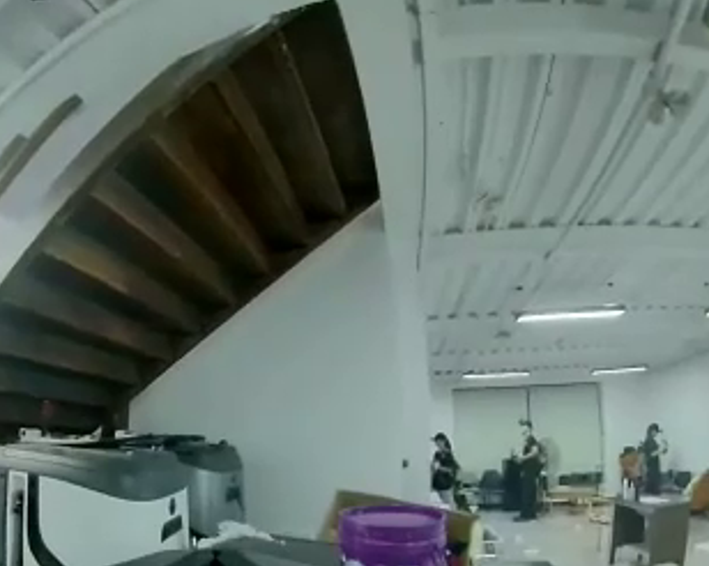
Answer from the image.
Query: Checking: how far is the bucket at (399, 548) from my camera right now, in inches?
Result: 15.6 in
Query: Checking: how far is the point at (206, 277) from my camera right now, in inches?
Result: 65.0 in
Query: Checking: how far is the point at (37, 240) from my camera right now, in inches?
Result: 34.1 in
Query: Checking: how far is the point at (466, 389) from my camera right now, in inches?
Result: 209.4 in
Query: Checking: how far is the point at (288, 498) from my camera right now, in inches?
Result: 62.5 in
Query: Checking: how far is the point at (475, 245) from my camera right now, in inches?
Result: 109.1 in
